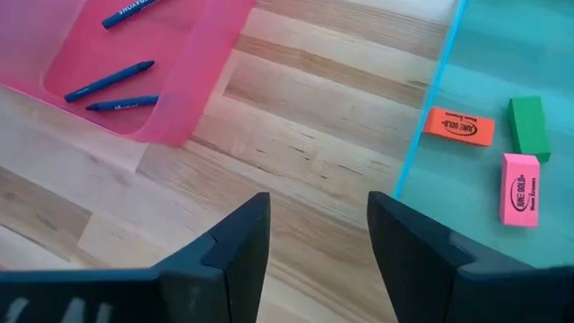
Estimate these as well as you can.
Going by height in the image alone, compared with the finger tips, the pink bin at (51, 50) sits higher.
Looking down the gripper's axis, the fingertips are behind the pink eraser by 9.1 cm.
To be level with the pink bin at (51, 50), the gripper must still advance 21.7 cm.
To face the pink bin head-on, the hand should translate 24.6 cm left and 4.4 cm up.
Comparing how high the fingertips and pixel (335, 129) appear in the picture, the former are lower.
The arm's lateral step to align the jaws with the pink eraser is 14.5 cm right.
